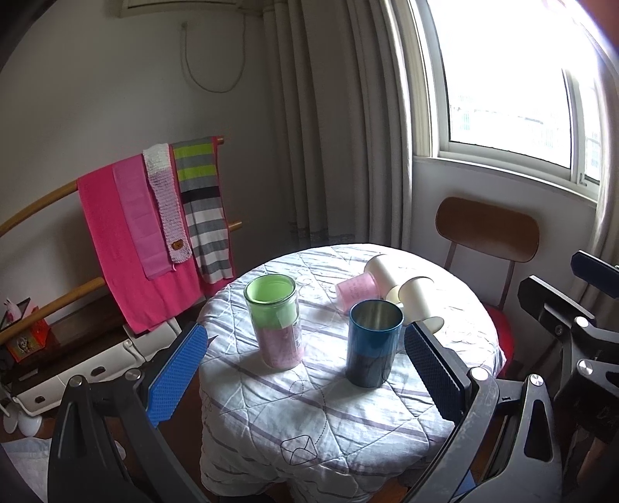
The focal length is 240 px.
Between the blue metal cup at (x=372, y=344) and the wooden chair at (x=487, y=236), the object deeper in the scene is the wooden chair.
The distance from the camera to the round quilted table at (x=309, y=417) comes out to 24.9cm.
The pink cup at (x=356, y=290) is at a depth of 41.1cm.
Relative to the camera, the white paper cup at (x=381, y=271) sits at a depth of 43.7cm.
